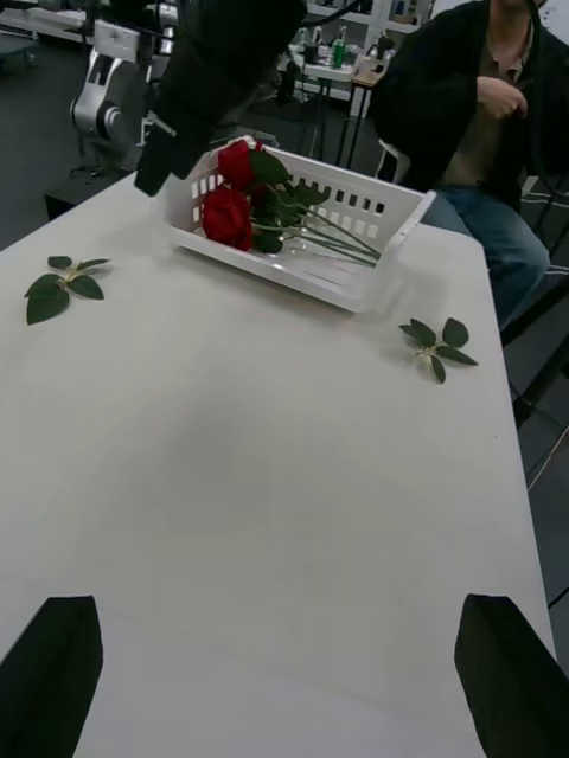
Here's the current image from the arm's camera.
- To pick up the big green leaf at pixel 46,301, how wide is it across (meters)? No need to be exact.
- roughly 0.05 m
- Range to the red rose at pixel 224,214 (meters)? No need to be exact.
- roughly 0.74 m
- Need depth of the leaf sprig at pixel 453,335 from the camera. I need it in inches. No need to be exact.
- roughly 26 in
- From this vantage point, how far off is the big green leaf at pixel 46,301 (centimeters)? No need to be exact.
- roughly 58 cm
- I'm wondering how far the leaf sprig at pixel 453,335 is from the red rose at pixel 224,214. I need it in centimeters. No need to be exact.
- roughly 40 cm
